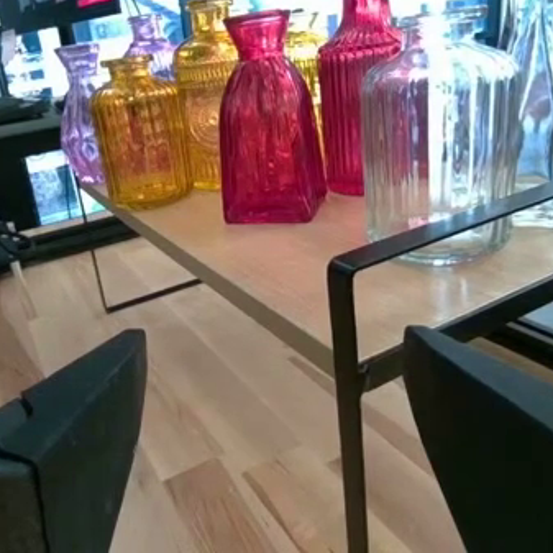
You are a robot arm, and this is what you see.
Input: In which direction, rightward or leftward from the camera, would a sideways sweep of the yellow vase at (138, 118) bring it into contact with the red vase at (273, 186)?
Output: rightward
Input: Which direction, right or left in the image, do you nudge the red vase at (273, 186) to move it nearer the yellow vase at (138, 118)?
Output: left
